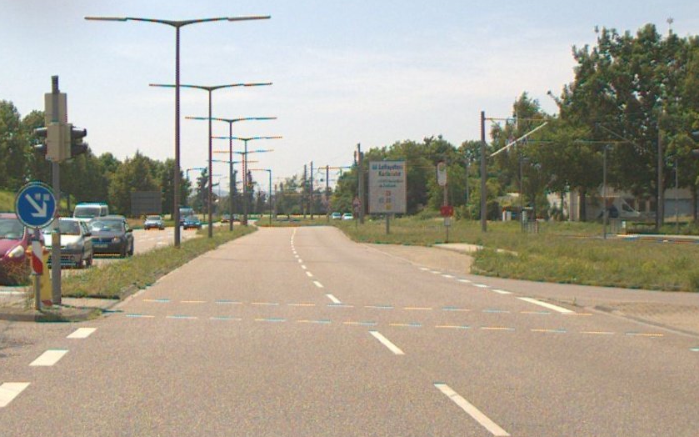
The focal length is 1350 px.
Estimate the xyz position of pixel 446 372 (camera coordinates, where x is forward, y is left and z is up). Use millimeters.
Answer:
(13450, -959, -1454)

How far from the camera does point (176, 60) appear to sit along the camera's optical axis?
5312cm

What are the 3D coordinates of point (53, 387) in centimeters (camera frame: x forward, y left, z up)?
(1176, 261, -142)

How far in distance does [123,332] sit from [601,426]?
864 centimetres

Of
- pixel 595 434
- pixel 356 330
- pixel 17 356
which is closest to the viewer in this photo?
pixel 595 434

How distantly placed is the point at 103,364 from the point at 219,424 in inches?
163

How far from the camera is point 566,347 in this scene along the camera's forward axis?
16.6 m

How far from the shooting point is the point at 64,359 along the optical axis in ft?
46.2

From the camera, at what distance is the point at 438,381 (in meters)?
12.7

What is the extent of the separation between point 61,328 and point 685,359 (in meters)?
8.09

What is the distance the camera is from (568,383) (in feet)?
42.1

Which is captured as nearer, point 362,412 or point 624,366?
point 362,412

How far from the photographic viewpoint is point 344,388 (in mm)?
12007

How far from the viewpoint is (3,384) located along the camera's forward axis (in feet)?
39.4

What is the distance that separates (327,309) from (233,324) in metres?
3.63

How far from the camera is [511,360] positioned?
15.0m

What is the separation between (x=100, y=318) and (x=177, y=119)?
34.0 metres

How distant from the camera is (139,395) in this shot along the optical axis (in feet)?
37.5

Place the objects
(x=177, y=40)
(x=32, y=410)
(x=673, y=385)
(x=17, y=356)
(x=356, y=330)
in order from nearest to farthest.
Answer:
(x=32, y=410)
(x=673, y=385)
(x=17, y=356)
(x=356, y=330)
(x=177, y=40)

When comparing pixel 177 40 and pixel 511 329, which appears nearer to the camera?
pixel 511 329

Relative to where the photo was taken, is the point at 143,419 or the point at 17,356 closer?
the point at 143,419

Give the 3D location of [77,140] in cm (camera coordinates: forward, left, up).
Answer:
(2302, 469, 129)

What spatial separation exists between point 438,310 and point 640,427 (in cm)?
1257
